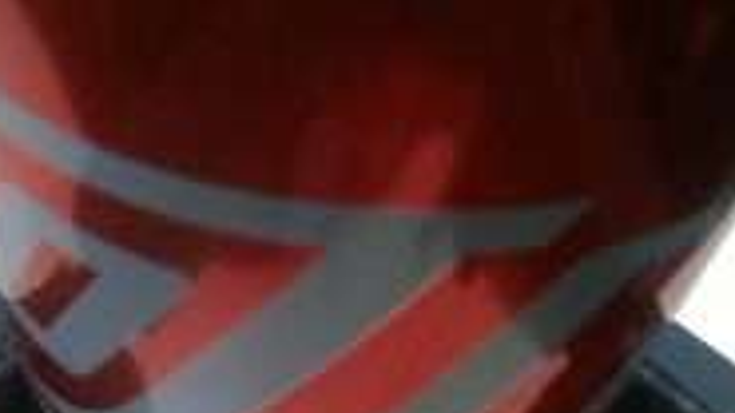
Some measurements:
Roughly how far is the red can seen at (307, 260) from the spot at pixel (272, 69) in the actual scene?
0.012 m
How far into the scene is the red can seen at (307, 260), counting from the camera?
0.047 m
How distant is the spot at pixel (415, 160) from the spot at pixel (450, 133)?
0.002 m
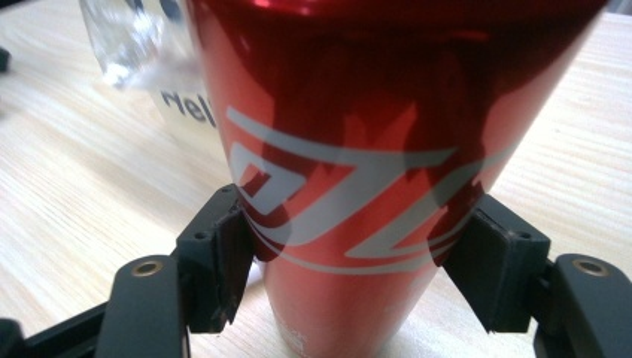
Roughly how far is the spot at pixel (23, 294) from the spot at pixel (176, 24) in the actual scene?
0.158 m
How far into the scene is the red can seen at (351, 112), counting from the camera?
0.040 m
How distant is the red can seen at (351, 112) from the spot at pixel (626, 109)?
0.301 m
